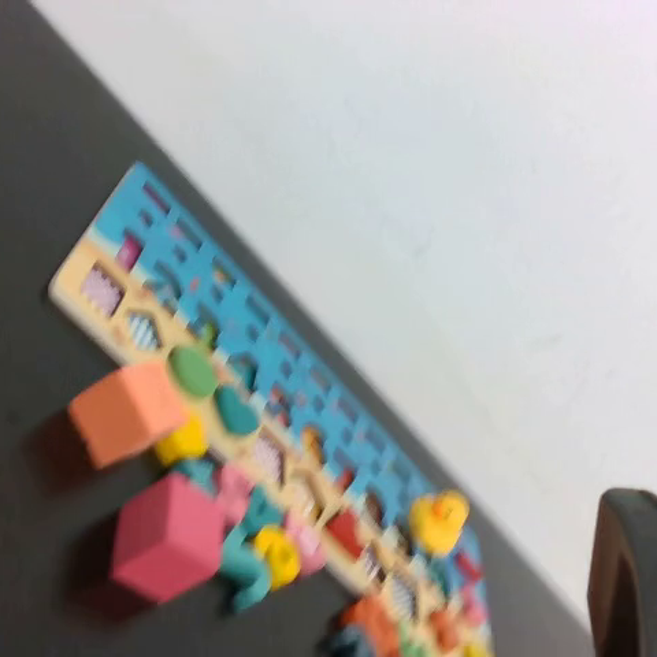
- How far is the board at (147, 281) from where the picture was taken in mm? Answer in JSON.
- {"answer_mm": 523}
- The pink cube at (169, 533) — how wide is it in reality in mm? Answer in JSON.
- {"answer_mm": 61}
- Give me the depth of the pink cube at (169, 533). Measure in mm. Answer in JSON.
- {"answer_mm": 365}
